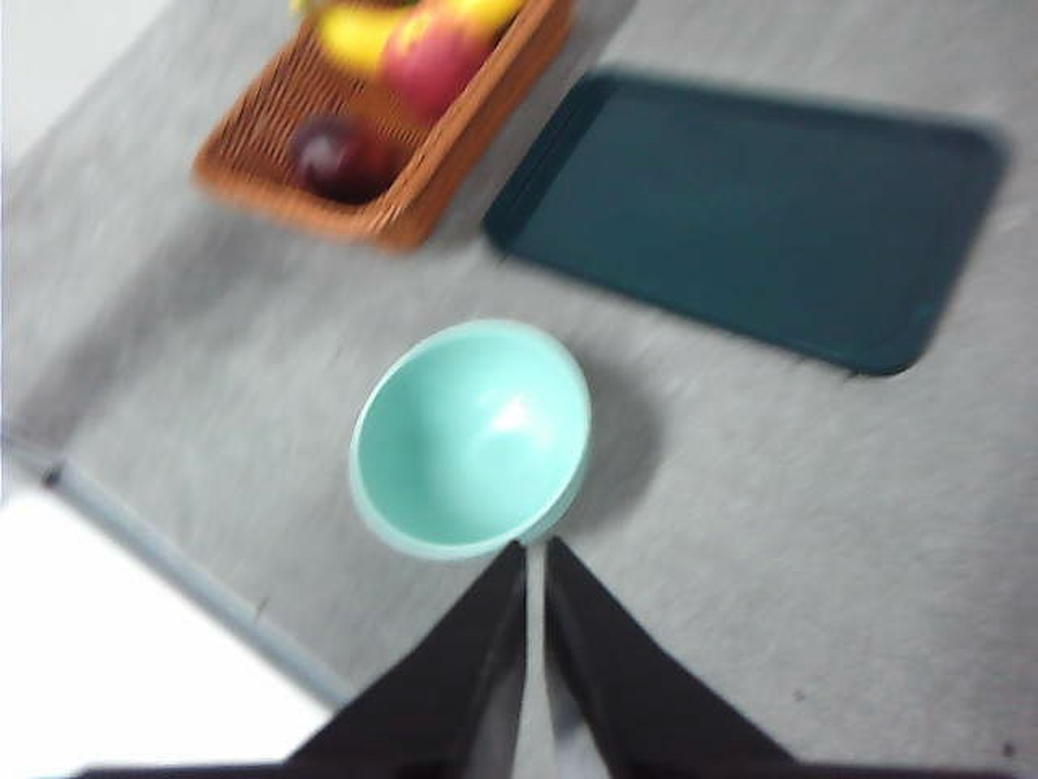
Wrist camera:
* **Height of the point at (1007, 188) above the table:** 0.000m
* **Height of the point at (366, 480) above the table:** 0.050m
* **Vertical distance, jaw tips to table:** 0.227m
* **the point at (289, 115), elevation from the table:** 0.033m
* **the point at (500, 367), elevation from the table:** 0.032m
